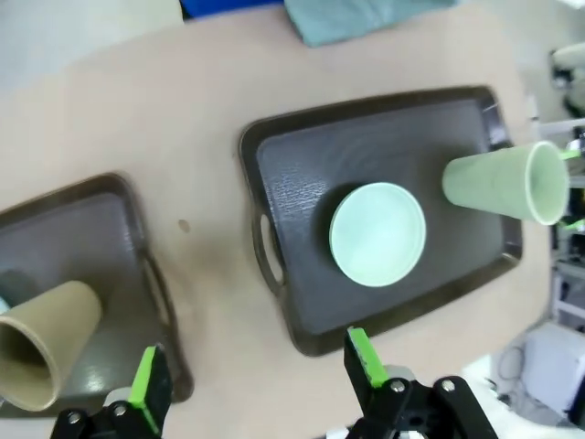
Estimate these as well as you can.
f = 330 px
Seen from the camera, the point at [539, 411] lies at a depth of 1.636 meters.
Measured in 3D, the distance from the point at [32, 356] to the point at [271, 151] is 0.351 meters.
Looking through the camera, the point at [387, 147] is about 0.399 meters away.
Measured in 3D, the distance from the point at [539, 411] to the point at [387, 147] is 2.594 meters.
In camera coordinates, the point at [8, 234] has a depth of 0.320 meters.
